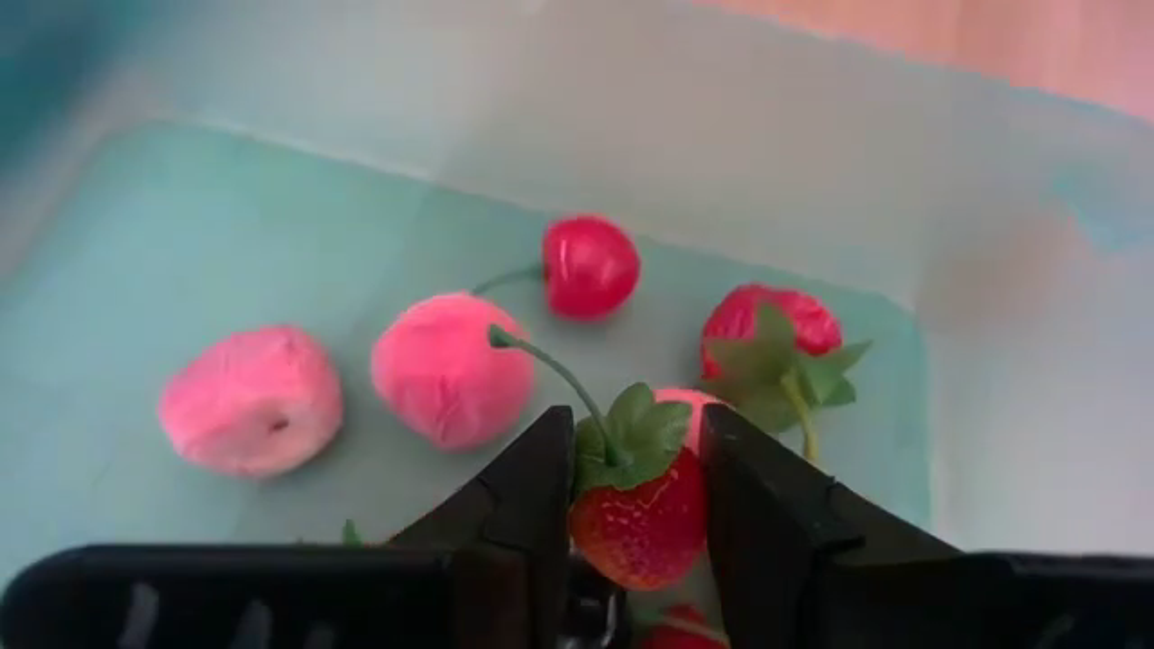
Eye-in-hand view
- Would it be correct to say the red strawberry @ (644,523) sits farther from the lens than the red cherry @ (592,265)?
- no
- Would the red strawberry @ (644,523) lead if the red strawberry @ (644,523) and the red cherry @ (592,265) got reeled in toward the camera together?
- yes
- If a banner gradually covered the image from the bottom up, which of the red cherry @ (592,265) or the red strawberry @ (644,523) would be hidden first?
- the red strawberry
